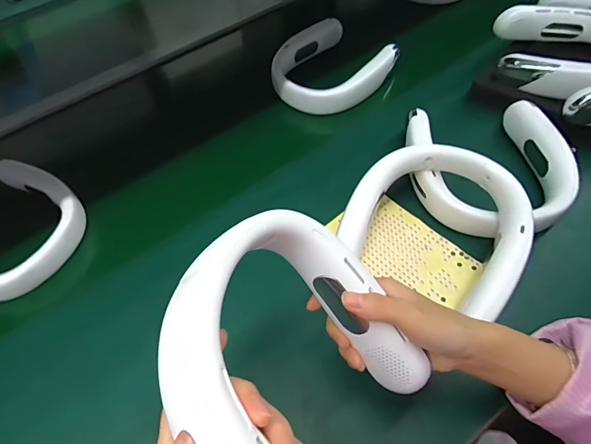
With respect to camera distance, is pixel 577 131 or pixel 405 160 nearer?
pixel 405 160

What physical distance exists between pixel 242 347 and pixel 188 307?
10.34 inches

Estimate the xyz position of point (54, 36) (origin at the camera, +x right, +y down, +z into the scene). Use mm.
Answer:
(-1046, -801, 1550)

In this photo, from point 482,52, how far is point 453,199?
0.994 ft

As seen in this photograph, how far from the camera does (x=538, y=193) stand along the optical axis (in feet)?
1.737

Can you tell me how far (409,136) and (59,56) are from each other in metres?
1.724

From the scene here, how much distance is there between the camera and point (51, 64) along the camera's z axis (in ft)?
5.231

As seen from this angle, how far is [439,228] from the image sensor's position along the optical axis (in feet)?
1.619

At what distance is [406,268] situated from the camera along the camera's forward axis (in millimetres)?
466

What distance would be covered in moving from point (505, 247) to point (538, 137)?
20.8cm

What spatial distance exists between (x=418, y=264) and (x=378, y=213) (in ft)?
0.278

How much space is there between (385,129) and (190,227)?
34.1 cm

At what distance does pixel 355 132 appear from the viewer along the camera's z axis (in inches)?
24.67

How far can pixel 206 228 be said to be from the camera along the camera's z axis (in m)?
0.558

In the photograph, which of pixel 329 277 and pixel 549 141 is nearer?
pixel 329 277

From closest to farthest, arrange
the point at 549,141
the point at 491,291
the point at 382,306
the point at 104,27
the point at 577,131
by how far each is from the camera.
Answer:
the point at 382,306 < the point at 491,291 < the point at 549,141 < the point at 577,131 < the point at 104,27

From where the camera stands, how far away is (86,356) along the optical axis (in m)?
0.444

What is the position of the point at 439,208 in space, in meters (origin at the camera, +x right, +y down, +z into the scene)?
(0.177, -0.016, 0.487)

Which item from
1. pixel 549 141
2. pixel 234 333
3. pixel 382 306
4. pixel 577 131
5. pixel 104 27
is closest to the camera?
pixel 382 306

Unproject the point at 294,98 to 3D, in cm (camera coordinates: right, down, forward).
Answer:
(-0.4, -20.4, 62.9)

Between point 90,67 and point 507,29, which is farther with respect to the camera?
point 90,67

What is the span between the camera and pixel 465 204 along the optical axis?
1.540 feet

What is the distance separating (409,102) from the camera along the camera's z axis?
2.311ft
